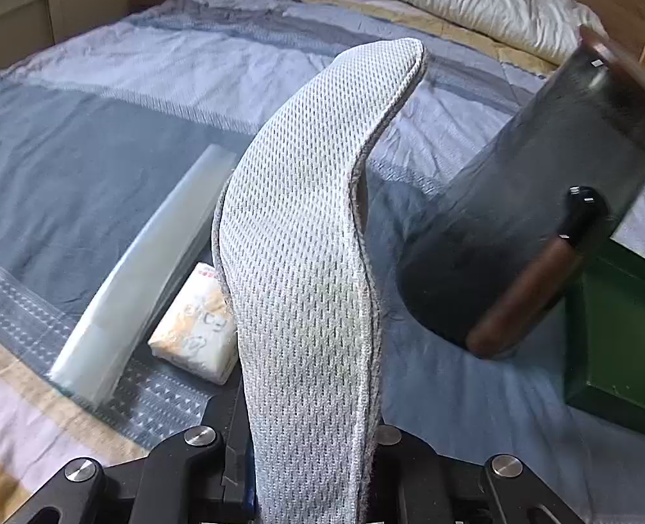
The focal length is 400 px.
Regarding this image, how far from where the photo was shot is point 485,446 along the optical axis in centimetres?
21.6

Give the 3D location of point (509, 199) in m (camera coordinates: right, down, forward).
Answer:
(0.108, -0.035, 0.208)

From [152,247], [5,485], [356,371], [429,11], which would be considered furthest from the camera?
[429,11]

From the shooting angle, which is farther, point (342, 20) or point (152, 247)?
point (342, 20)

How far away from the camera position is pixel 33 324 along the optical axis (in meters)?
0.212

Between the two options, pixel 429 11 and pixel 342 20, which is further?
pixel 429 11

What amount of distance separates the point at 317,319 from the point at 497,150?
191 millimetres

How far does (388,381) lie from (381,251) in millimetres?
112

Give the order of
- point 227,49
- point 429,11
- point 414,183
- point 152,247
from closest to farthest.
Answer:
point 152,247
point 414,183
point 227,49
point 429,11

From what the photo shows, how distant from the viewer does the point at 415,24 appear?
0.957 meters

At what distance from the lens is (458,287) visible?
9.77 inches

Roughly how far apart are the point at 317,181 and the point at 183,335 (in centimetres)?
16.4

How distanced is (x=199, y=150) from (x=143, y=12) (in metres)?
0.673

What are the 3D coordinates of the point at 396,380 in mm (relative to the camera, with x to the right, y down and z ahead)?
(47, 74, 239)

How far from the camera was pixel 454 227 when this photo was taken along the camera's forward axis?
239 millimetres

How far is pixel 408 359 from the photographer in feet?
0.824

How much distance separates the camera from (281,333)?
0.243 ft

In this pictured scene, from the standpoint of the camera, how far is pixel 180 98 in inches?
17.13

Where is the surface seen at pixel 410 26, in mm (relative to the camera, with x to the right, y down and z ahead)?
(251, -637, 927)

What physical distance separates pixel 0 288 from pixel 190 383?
0.552 ft

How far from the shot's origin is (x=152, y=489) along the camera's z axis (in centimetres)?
5.8

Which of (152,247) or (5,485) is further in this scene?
(152,247)

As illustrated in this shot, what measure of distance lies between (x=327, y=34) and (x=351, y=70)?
2.482 ft
